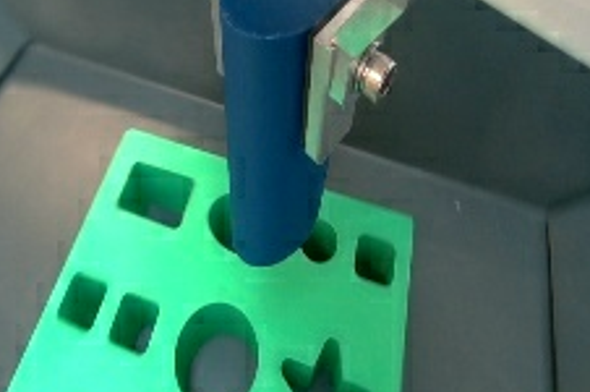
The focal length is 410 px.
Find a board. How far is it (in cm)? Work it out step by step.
Position in the image: (126, 262)
Opposite edges: (41, 320), (403, 347)
Apparent size = √((403 − 41)² + (347 − 320)²) = 363 px
True size ≈ 23.5 cm
Distance = focal length × true size ÷ apparent size = 410 × 23.5 ÷ 363 = 26.5 cm
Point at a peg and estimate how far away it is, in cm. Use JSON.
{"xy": [280, 105], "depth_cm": 12.2}
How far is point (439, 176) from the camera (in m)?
0.369
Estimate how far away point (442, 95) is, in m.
0.323
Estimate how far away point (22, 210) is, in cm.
36.2
